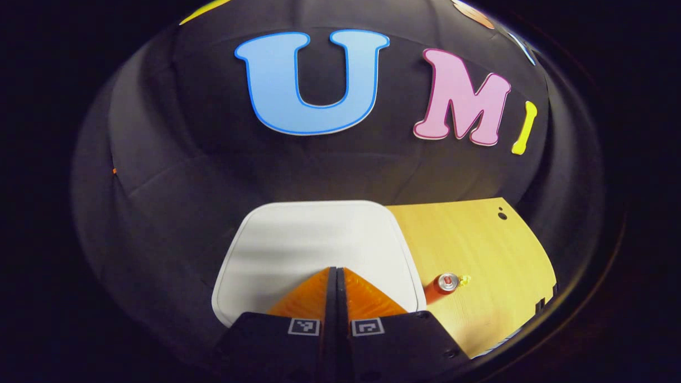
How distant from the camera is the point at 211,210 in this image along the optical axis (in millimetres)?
565

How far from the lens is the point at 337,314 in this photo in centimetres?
7.8

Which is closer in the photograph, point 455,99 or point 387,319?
point 387,319

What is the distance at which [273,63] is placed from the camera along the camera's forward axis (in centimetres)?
26.6

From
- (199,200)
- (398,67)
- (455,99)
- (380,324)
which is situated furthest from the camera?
(199,200)

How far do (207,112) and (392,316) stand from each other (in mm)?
546

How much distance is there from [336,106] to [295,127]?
0.114 meters

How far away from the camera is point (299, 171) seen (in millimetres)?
513

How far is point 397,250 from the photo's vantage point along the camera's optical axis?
0.180 meters

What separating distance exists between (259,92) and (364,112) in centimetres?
25.1

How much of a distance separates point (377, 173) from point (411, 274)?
16.60 inches

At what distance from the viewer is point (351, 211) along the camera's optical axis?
244 mm

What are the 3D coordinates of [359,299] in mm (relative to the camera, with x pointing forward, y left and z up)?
(95, -13, -79)

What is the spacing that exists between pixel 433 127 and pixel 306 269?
18.83 inches

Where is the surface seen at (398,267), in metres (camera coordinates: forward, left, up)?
(0.160, -0.060, -0.087)

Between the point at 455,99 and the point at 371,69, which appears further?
the point at 455,99

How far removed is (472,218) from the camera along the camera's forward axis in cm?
60.5

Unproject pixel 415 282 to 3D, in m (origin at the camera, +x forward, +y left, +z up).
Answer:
(0.140, -0.072, -0.098)

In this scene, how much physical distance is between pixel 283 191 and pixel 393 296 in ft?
1.701

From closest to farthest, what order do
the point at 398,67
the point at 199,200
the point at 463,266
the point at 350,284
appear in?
the point at 350,284, the point at 398,67, the point at 463,266, the point at 199,200

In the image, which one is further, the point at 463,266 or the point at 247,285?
the point at 463,266

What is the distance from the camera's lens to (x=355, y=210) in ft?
0.807

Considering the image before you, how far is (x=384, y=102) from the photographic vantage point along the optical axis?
36.5 centimetres
